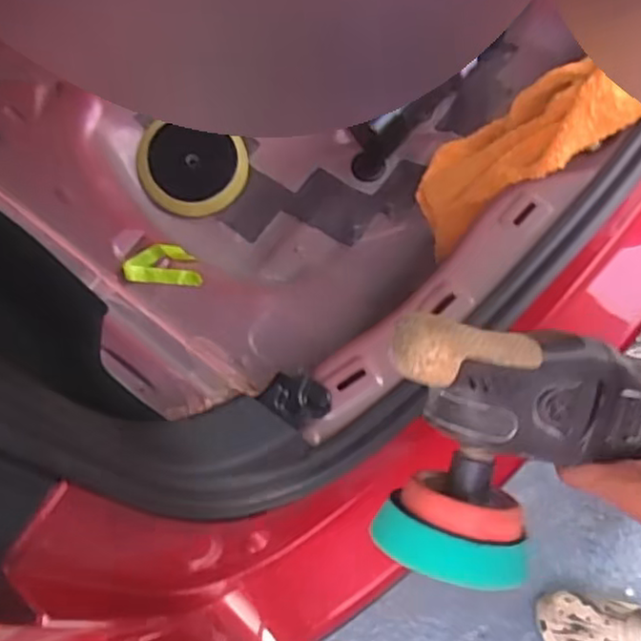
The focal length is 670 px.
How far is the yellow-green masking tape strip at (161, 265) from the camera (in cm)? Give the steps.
Edges: (120, 269), (201, 274)
Actual size ≈ 10.2 cm
Size in the image = sqrt((201 - 120)^2 + (274 - 269)^2) = 81 px
Distance from the camera = focal length * actual size / size in the image = 670 * 10.2 / 81 = 84.4 cm
